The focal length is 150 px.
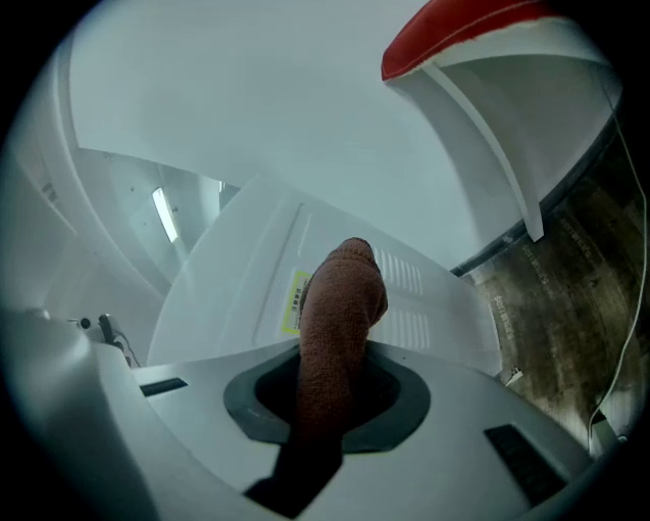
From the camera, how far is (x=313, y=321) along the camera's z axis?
0.078 m

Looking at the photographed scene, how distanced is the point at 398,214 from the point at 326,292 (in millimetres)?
394

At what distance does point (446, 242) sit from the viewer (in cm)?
43.4

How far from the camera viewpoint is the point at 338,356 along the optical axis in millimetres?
70

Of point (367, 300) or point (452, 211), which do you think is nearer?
point (367, 300)

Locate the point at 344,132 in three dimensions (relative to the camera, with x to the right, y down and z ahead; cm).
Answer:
(3.8, -26.1, 25.9)

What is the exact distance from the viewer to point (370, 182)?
0.336 meters

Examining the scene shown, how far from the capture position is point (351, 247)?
10.5cm

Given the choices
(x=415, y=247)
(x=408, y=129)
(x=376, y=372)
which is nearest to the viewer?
(x=376, y=372)

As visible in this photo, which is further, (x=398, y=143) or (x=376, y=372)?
(x=398, y=143)

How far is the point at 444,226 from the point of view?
1.275 feet

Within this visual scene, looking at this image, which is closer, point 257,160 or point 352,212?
point 257,160

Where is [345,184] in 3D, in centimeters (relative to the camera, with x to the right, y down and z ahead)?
(4.9, -18.5, 35.0)

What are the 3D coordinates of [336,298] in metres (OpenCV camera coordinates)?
(0.006, 0.021, 0.081)

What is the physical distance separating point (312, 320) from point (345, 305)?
0.062 ft

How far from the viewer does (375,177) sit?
32.4cm

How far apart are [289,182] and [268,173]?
5.7 centimetres

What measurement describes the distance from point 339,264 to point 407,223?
0.403 metres

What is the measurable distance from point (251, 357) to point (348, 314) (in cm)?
5.6

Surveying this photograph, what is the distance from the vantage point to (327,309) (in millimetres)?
79

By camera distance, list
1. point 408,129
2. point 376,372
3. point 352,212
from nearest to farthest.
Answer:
1. point 376,372
2. point 408,129
3. point 352,212

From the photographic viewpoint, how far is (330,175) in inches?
13.27

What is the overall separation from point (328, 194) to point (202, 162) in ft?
1.197
